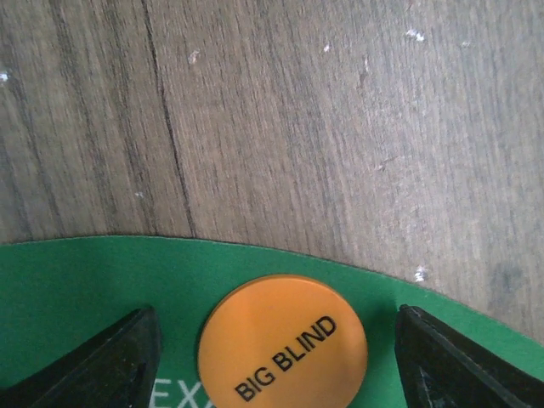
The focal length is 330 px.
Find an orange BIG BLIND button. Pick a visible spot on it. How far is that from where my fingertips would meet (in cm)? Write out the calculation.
Where the fingertips would meet: pixel (277, 328), depth ≈ 9.5 cm
Orange BIG BLIND button: pixel (282, 344), depth ≈ 9.5 cm
Ahead = object depth − fingertip depth = 9.5 − 9.5 = 0.0 cm
Right of the fingertips ≈ 0.1 cm
Down from the fingertips ≈ 0.5 cm
Total distance = √(ahead² + right² + down²) = √(0.0² + 0.1² + 0.5²) = 0.5 cm
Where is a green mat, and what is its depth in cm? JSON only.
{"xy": [68, 289], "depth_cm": 9.4}
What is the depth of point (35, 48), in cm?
8.8
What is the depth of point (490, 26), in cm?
9.4
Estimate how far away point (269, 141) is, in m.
0.094
